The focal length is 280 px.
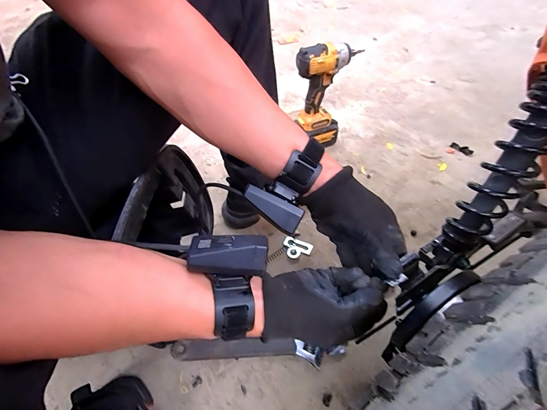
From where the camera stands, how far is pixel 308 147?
11.63 inches

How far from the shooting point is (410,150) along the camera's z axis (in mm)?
795

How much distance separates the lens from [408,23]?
1.31 meters

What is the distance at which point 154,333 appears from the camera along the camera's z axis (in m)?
0.22

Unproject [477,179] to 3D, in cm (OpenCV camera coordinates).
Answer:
(49.4, -6.2, 68.9)

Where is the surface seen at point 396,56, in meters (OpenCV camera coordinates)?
(0.491, -0.594, 1.140)

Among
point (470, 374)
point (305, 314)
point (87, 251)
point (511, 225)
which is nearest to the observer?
point (470, 374)

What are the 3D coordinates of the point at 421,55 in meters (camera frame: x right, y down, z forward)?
(0.597, -0.603, 1.145)

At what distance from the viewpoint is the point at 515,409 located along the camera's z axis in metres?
0.15

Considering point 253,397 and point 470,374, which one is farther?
point 253,397

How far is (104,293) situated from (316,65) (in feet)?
1.98

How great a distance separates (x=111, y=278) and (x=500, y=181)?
0.37 meters

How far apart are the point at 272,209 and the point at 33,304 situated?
208 mm

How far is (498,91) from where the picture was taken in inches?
38.35

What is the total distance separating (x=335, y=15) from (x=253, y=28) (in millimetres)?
1371

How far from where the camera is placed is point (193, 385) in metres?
0.46

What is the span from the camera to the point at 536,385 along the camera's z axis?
15.2 centimetres

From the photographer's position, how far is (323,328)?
0.920ft

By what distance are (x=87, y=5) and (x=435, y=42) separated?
140.0 centimetres

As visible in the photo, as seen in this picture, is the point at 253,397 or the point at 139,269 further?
the point at 253,397

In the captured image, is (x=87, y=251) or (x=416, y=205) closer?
(x=87, y=251)

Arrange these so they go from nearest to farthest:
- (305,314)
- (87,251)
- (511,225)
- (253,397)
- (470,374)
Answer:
1. (470,374)
2. (87,251)
3. (305,314)
4. (511,225)
5. (253,397)

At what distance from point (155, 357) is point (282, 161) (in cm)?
42.8
